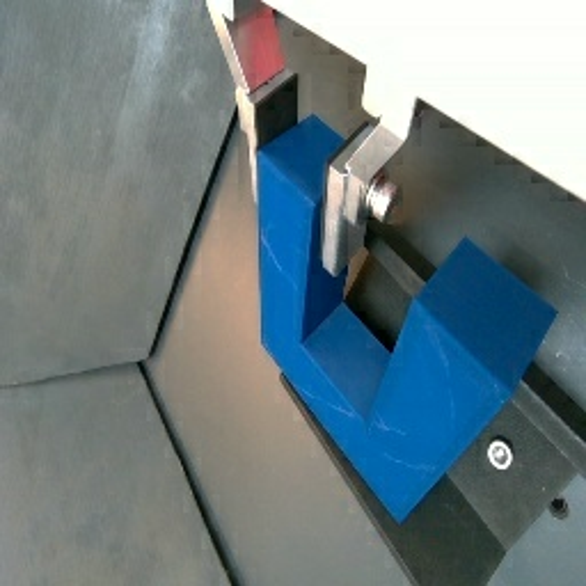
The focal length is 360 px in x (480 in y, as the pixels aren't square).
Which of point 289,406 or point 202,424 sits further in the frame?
point 202,424

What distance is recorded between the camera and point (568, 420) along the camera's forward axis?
122 mm

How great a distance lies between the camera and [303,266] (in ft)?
0.455

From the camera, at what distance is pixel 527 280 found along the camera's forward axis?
0.163m

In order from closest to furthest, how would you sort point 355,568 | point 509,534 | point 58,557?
point 509,534
point 355,568
point 58,557

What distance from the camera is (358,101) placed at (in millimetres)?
219

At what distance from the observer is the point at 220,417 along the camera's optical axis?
0.296 meters

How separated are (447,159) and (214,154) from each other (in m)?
0.180

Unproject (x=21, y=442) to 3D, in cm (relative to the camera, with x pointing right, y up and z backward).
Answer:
(-25.6, -10.9, -34.2)

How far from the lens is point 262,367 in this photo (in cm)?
26.7

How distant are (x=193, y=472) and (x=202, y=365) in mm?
74

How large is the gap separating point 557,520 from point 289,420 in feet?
0.494

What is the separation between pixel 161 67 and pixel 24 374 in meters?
0.278

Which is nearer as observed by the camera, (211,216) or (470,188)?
(470,188)

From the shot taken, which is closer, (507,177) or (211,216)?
(507,177)

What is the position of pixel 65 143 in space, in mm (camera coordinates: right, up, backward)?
(-183, 93, -292)

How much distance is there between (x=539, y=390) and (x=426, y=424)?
47 mm

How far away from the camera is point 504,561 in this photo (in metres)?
0.168

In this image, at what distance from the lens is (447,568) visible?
0.520ft

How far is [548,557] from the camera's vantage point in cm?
15.8

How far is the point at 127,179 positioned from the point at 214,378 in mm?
146

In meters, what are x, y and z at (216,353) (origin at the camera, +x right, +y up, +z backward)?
(-0.059, -0.039, -0.300)

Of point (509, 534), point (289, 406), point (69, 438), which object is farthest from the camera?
point (69, 438)
